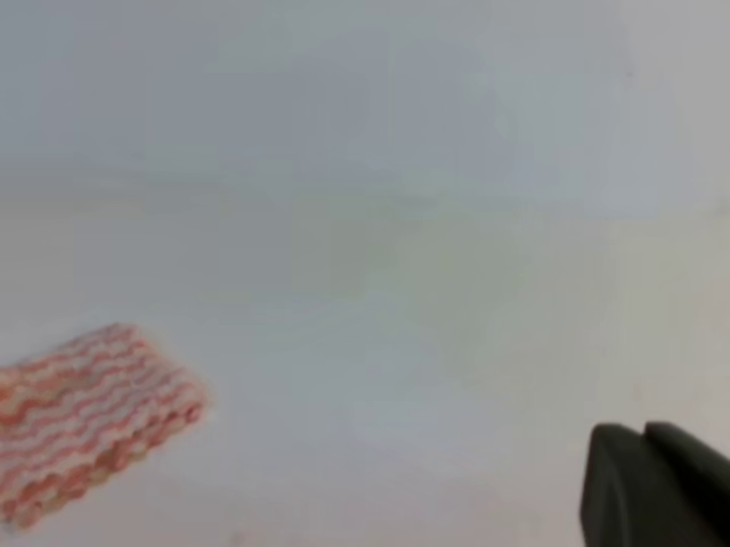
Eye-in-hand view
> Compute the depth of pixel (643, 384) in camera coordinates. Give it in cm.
Maybe 40.1 cm.
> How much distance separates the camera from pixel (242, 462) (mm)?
The depth is 329 mm.
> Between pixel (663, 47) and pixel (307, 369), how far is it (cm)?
Approximately 33.2 cm.
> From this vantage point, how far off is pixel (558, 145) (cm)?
Looks like 53.8 cm.
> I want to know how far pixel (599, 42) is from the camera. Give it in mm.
The depth is 480 mm.
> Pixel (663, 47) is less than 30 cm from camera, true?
nope
